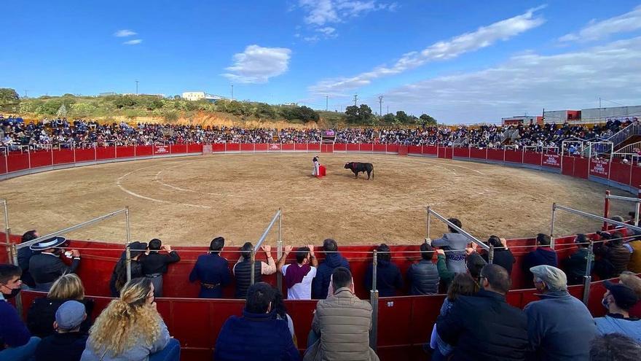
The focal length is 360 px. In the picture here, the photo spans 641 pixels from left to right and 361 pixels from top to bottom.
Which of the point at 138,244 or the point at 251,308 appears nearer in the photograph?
the point at 251,308

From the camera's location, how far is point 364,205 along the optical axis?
1614 cm

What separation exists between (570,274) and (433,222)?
737 cm

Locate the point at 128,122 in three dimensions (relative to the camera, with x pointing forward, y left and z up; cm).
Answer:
(6756, 3581, 1074)

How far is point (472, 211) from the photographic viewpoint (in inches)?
594

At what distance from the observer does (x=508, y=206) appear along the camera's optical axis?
645 inches

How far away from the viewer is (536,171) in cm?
3072

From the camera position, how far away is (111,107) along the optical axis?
79750 mm

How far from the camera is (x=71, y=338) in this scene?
3.06 metres

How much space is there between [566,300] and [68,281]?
4.95 metres

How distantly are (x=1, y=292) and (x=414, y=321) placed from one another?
194 inches

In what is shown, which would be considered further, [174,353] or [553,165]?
[553,165]

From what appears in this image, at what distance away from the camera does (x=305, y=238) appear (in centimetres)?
1142

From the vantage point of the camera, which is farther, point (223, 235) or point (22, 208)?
point (22, 208)

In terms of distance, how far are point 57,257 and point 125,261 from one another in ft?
4.31

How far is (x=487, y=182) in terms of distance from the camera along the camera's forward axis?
2322 cm

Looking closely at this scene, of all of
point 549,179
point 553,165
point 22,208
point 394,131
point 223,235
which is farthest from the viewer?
point 394,131

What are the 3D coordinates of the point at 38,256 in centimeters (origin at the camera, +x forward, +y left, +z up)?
(562, 438, -118)

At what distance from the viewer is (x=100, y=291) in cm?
616

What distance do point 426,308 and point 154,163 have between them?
33.3m

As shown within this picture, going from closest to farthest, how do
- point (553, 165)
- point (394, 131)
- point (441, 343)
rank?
point (441, 343) < point (553, 165) < point (394, 131)

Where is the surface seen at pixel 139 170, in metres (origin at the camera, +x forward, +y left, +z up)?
(28.02, 14.00, 0.79)

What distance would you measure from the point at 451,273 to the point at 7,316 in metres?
5.47
